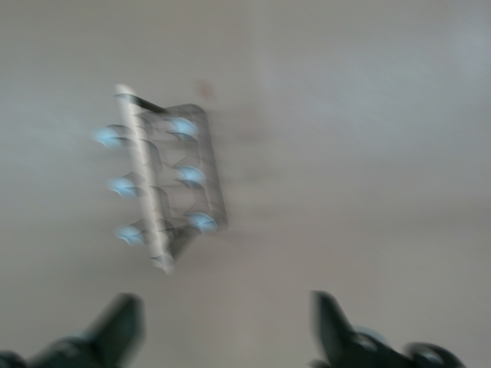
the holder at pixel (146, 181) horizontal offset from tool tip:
12.7 centimetres left
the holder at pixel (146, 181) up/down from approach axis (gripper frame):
4.9 centimetres up
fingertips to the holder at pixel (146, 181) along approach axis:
24.0 centimetres
